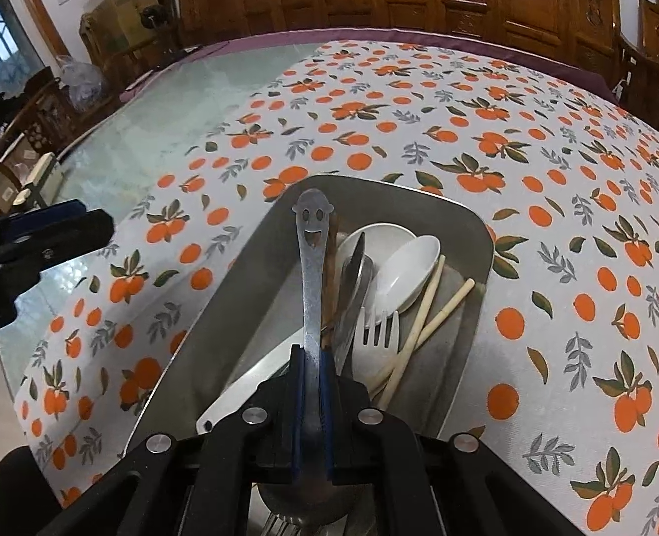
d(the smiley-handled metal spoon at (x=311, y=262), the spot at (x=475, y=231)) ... 8.9 cm
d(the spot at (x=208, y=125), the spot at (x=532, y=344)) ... 44.8 cm
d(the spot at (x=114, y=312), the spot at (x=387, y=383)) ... 23.2 cm
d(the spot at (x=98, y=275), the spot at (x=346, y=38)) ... 105.4 cm
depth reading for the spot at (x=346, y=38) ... 85.3 cm
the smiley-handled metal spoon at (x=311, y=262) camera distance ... 14.1 cm
